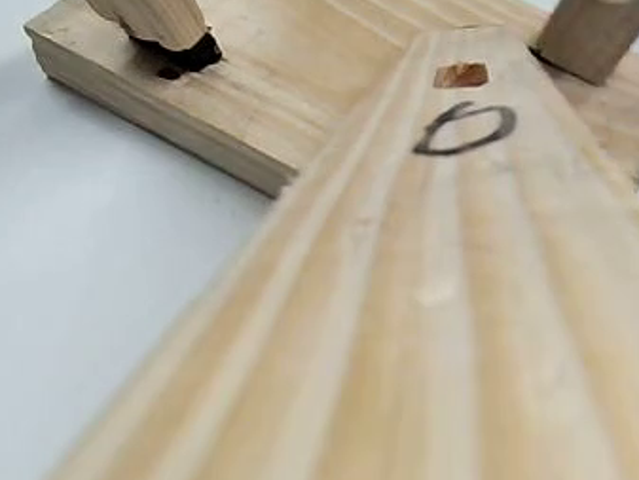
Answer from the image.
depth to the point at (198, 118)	222 mm
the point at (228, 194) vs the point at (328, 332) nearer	the point at (328, 332)
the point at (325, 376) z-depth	65 mm
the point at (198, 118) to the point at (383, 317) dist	168 mm
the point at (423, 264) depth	79 mm
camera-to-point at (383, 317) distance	70 mm
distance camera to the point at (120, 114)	252 mm
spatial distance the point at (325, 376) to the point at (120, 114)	213 mm
